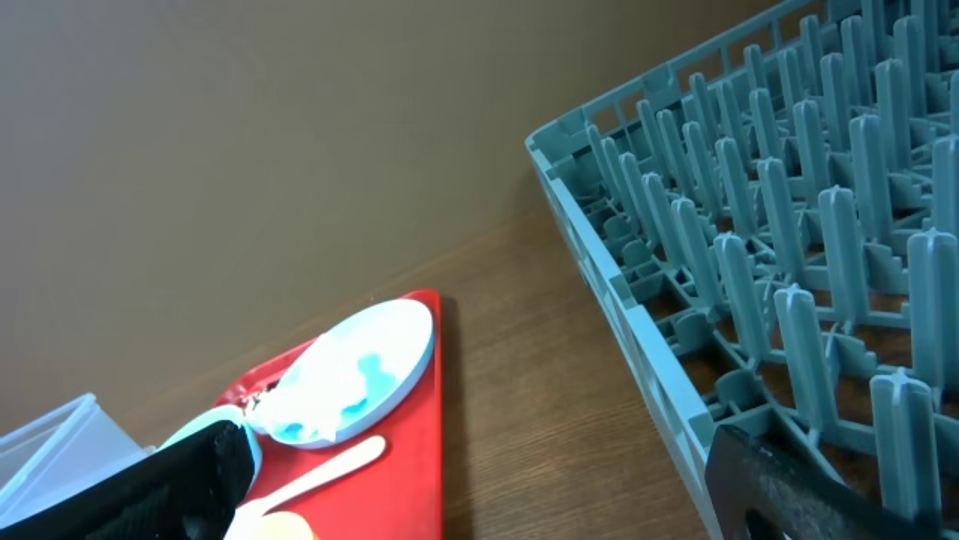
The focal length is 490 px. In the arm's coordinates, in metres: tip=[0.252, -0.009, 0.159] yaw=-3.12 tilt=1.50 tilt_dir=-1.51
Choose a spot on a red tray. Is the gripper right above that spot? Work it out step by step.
Red tray: at (381, 503)
Spot straight below the gripper: below the picture
Offset right in the picture: about -0.162 m
Offset up in the picture: about 0.145 m
Picture right, in the arm's axes = (cos(yaw), sin(yaw)) = (cos(-3.12), sin(-3.12)) = (-1.000, -0.022)
Picture up, in the arm's axes = (-sin(yaw), cos(yaw)) = (0.022, -1.000)
Move = offset right * picture right + offset up * picture up = -0.162 * (-1.000, -0.022) + 0.145 * (0.022, -1.000) = (0.165, -0.141) m
Goal = tip + move = (0.252, -0.009) + (0.165, -0.141) = (0.417, -0.150) m
Length of the move = sqrt(0.165^2 + (-0.141)^2) = 0.217 m
Lined up (within 0.02 m)? 0.217 >= 0.02, so no
